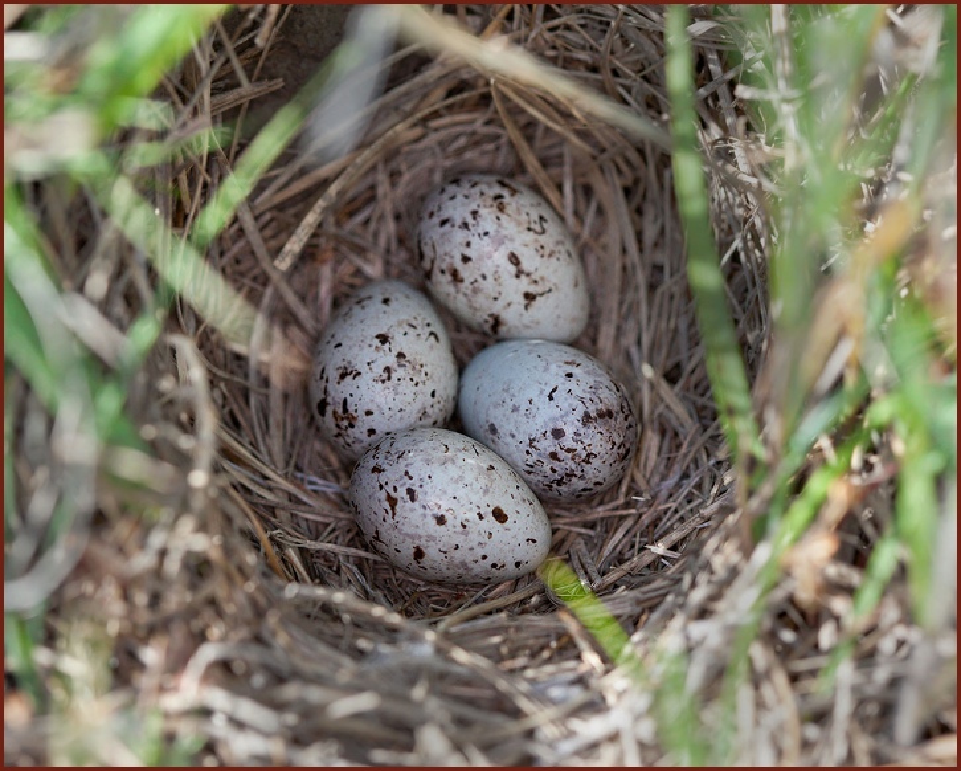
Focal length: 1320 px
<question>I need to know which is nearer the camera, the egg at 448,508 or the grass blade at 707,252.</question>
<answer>the grass blade</answer>
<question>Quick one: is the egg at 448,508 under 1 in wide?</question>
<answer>yes</answer>
